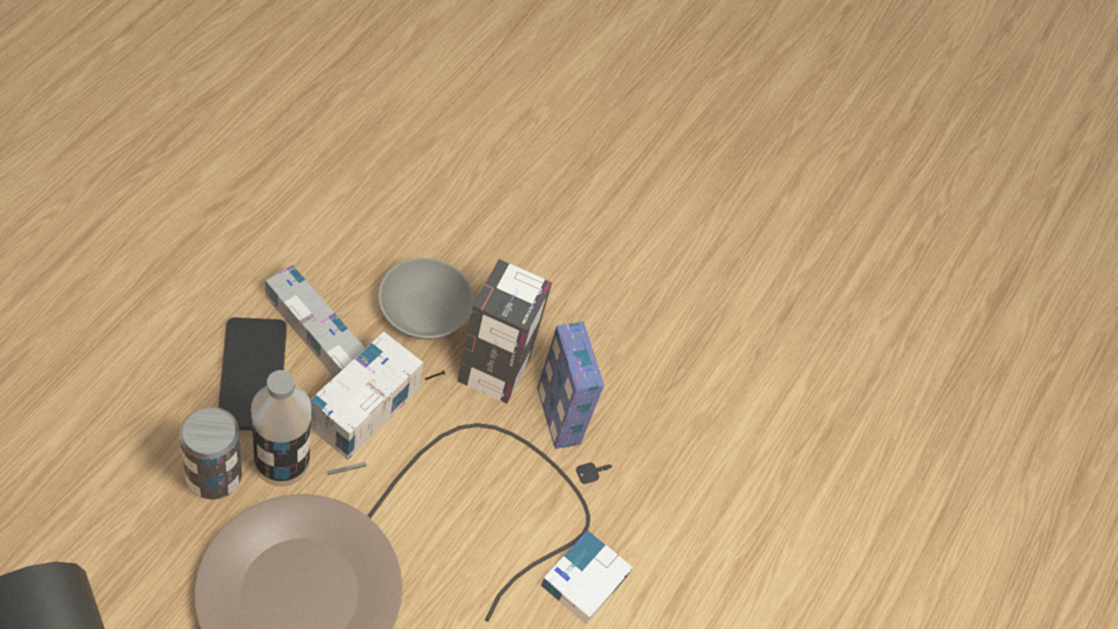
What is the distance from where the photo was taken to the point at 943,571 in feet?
5.784

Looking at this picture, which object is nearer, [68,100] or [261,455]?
[261,455]

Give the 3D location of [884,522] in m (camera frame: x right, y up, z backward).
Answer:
(0.421, -0.270, -1.786)

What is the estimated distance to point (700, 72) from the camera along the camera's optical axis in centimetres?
214.8

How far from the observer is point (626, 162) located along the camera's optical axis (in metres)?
2.030

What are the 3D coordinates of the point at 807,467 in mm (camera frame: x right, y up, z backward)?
(326, -201, -1810)

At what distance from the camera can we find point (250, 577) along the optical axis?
1.607m

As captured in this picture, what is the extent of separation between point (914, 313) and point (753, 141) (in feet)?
1.176

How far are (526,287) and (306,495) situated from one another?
36.3 centimetres

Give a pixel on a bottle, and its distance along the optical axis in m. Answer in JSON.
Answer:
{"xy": [281, 431], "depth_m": 1.556}

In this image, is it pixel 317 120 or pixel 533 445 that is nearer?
pixel 533 445

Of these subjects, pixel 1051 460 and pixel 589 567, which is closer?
pixel 589 567

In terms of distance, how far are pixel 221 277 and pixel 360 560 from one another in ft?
1.437

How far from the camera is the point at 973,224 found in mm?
2077

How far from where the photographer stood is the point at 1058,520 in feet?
6.006

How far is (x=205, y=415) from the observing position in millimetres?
1577

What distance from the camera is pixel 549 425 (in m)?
1.769

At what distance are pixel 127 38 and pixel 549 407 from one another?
33.02 inches
